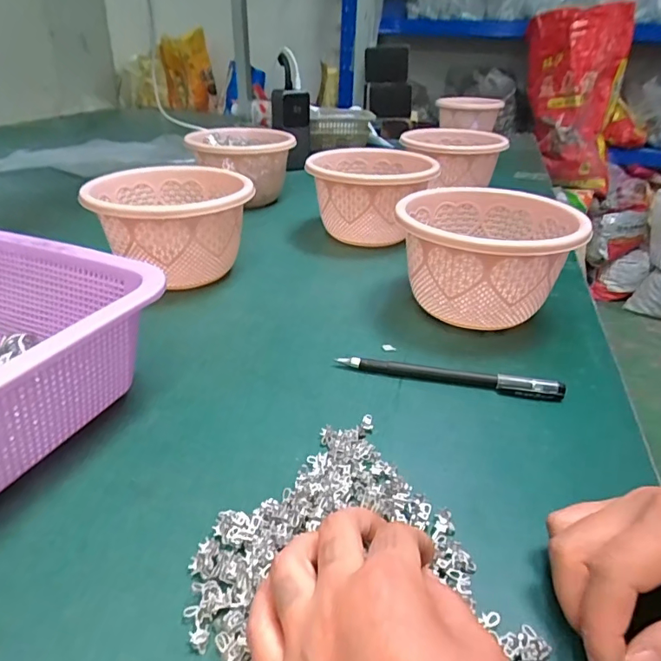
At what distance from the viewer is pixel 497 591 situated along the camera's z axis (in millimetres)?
208

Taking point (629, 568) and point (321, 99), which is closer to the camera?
point (629, 568)

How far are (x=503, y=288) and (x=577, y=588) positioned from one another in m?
0.215

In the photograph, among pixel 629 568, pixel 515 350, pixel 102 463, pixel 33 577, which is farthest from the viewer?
pixel 515 350

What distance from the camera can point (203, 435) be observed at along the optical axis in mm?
289

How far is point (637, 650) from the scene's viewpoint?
0.560 feet

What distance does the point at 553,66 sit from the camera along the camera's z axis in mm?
2280

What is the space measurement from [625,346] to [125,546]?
194.4cm

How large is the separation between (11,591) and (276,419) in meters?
0.152

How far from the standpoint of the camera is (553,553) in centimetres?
19.7

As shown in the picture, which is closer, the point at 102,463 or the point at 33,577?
the point at 33,577

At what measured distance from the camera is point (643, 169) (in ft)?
7.538

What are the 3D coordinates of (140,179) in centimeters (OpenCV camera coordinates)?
(-18.9, -15.1, 48.1)

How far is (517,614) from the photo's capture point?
19.9cm

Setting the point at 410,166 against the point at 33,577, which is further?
the point at 410,166

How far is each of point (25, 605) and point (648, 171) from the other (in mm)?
2805

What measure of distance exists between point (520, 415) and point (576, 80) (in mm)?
2373

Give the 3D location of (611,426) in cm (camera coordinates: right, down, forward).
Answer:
(17.5, 6.0, 30.2)

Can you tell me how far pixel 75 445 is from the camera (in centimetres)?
28.0

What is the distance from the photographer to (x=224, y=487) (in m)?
0.256

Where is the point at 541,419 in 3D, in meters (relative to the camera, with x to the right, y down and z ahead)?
(0.135, 0.057, 0.308)

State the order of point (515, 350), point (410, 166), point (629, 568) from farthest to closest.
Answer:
point (410, 166), point (515, 350), point (629, 568)

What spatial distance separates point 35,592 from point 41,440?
0.079 meters
